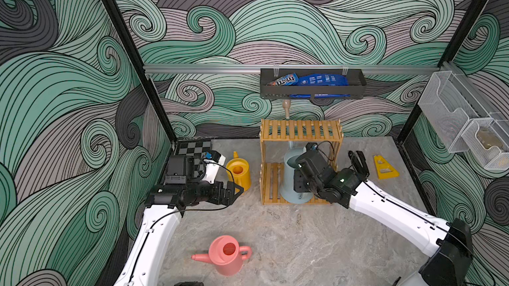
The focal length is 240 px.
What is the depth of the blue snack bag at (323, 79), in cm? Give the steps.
Physical span ~ 19.9 cm
Opposite edges: (298, 79), (348, 79)
Span in the image = 348 - 298 = 50 px
Depth = focal length * physical span / span in the image = 240 * 19.9 / 50 = 95.5 cm
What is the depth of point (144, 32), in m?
0.878
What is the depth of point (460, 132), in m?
0.755
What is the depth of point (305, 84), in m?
0.939
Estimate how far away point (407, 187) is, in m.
1.049
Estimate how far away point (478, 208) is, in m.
0.810
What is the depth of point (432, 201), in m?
1.042
